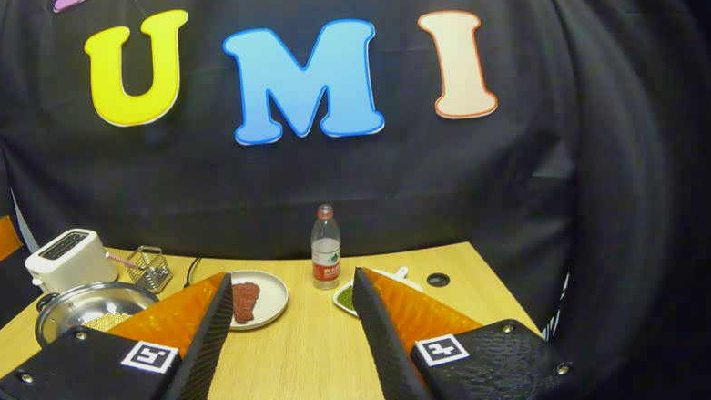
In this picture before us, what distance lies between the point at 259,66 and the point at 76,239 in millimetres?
625

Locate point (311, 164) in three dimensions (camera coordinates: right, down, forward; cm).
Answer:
(-9.7, -9.0, 64.5)

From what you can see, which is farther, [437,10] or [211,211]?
[211,211]

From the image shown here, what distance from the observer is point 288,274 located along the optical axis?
2.265ft

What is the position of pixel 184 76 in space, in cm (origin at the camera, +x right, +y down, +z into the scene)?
(-36.8, -30.2, 50.5)

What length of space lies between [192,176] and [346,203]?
37.7 centimetres

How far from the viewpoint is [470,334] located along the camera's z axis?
0.09 meters

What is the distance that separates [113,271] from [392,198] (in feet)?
2.40

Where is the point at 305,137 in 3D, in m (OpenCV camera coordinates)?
(-0.107, -0.155, 0.615)

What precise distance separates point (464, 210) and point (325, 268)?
39.2cm

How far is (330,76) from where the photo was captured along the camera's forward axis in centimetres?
56.3

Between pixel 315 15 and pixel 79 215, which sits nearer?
pixel 315 15

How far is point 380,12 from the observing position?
0.51 metres

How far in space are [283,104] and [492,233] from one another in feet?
2.22

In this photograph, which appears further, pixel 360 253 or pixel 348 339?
pixel 360 253

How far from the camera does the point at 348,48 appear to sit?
0.54 m

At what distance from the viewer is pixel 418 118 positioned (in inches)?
24.76

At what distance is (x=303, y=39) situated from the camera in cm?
51.8

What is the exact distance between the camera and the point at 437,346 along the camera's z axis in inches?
3.21

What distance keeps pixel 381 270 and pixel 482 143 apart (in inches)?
16.51

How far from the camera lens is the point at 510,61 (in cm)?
59.0
